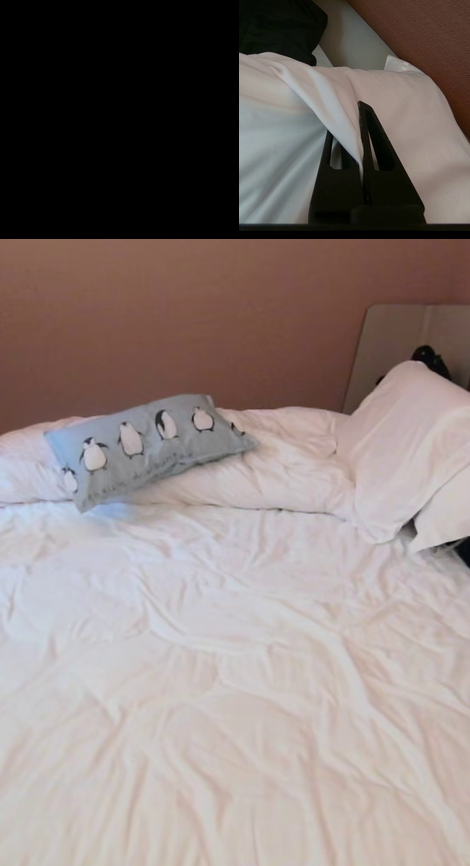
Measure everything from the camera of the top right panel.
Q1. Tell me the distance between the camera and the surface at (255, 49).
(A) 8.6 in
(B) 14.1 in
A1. B

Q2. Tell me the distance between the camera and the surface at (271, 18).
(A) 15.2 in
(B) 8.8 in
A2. A

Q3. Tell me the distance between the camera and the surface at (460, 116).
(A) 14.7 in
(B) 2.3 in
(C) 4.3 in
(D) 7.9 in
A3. A

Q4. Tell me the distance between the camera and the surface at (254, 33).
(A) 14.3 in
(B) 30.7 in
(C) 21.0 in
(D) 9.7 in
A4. A

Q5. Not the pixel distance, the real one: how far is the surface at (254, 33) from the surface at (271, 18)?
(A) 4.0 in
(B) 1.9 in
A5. B

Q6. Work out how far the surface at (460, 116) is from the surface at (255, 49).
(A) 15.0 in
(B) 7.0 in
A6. A

